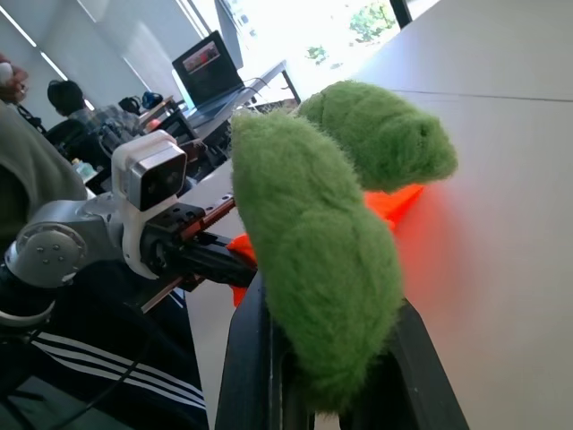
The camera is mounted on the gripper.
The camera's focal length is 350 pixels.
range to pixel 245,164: 6cm
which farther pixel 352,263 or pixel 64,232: pixel 64,232
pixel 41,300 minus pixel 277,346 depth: 26cm
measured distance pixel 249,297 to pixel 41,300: 33cm
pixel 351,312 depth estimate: 6cm
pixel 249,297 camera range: 7cm
